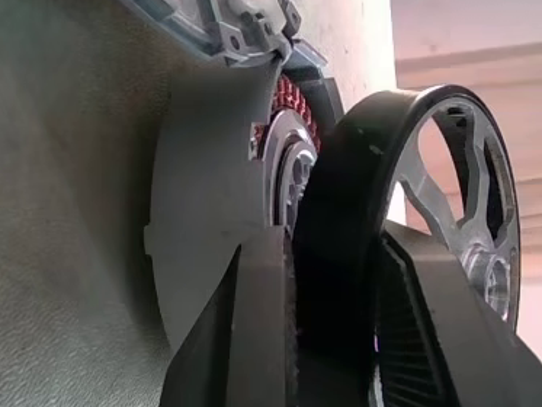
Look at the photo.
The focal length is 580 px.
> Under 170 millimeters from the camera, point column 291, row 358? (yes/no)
Yes
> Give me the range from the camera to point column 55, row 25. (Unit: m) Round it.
0.11 meters from the camera.
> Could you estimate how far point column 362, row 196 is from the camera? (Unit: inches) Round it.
The depth is 4 inches.
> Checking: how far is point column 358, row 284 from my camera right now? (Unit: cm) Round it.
I'd say 10 centimeters.
